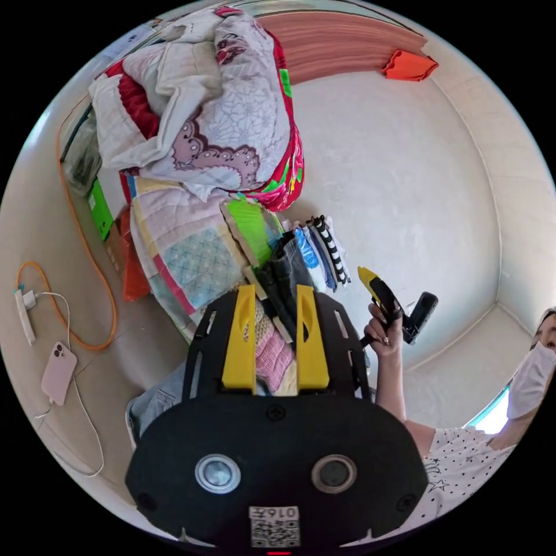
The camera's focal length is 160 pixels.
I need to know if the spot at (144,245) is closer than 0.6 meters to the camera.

Yes.

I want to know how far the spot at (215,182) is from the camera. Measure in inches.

It's 13.4 inches away.

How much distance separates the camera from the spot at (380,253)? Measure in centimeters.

Looks like 146.4 centimeters.

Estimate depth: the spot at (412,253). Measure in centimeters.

That's 140.3 centimeters.

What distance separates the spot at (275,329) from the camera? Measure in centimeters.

48.9 centimeters, roughly.

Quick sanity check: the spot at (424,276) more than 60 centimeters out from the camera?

Yes.

